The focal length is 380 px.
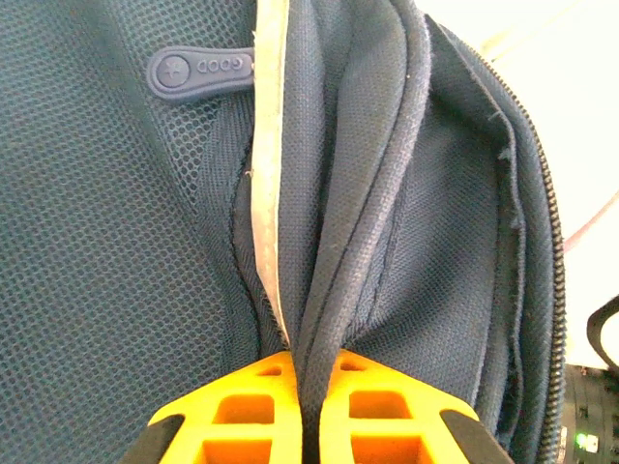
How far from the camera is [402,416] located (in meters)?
0.067

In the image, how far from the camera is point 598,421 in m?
0.195

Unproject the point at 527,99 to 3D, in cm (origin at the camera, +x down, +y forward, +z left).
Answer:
(-24.5, 70.0, -41.7)

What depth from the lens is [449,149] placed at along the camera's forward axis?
103mm

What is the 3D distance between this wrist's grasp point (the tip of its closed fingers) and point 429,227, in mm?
48

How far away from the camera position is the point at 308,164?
0.283ft

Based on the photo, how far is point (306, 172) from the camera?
8.6cm

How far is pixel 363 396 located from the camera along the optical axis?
0.072 meters

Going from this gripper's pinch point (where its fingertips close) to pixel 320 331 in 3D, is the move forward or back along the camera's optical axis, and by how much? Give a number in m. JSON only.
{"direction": "back", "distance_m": 0.023}

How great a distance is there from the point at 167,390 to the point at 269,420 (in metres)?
0.049

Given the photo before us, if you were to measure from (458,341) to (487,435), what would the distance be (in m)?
0.037

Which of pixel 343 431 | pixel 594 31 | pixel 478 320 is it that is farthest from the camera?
pixel 594 31

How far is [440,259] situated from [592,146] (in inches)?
27.97

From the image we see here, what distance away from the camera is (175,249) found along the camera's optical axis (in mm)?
114

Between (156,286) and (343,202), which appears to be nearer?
(343,202)

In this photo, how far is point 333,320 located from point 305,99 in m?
0.052

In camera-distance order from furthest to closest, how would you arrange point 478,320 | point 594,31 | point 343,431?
1. point 594,31
2. point 478,320
3. point 343,431

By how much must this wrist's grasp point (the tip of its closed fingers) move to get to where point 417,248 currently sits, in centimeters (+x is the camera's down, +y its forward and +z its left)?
(-2.9, 0.6, -2.9)

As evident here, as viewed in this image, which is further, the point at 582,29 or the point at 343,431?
the point at 582,29

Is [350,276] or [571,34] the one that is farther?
[571,34]

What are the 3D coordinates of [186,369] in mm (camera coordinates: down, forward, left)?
(40, 107, 34)

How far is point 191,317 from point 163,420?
0.050 metres

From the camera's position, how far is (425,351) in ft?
0.304

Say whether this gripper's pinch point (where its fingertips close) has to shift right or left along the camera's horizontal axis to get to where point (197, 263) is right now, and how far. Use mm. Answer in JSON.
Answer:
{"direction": "left", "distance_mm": 33}

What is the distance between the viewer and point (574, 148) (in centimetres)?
64.9

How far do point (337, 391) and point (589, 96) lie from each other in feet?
2.534

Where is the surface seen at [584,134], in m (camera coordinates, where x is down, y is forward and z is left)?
(-0.162, 0.637, -0.477)
